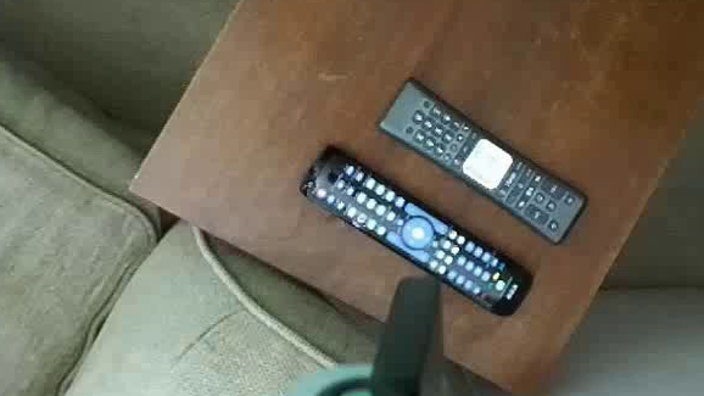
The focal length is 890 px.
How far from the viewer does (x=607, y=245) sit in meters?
0.783

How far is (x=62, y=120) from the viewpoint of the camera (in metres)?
0.931

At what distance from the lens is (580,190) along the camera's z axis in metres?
0.773

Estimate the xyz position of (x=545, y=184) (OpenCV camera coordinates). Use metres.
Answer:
(0.168, -0.012, 0.763)

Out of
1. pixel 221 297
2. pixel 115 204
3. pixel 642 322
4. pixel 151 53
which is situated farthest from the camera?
pixel 151 53

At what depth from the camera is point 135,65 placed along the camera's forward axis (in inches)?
49.37

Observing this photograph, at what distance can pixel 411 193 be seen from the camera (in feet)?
2.512

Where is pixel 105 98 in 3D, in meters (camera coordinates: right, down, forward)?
(-0.317, -0.132, 1.258)

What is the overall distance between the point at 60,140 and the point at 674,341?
2.268ft

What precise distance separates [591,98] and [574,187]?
0.264 feet

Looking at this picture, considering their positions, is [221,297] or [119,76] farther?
[119,76]

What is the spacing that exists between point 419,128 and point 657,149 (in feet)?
0.715

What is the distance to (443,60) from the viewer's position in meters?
0.761

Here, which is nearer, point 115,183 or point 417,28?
point 417,28

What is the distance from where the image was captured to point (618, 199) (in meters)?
0.778

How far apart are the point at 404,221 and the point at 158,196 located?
0.199m

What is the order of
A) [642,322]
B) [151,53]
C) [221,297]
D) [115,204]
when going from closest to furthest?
[221,297] → [115,204] → [642,322] → [151,53]

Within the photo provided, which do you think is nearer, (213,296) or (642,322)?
(213,296)

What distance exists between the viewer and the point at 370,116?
0.763 m

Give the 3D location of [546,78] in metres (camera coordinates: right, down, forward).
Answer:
(0.169, -0.105, 0.765)

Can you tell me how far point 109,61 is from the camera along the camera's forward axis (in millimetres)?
1251

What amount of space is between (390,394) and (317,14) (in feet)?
2.177

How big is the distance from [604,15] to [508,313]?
0.910 feet
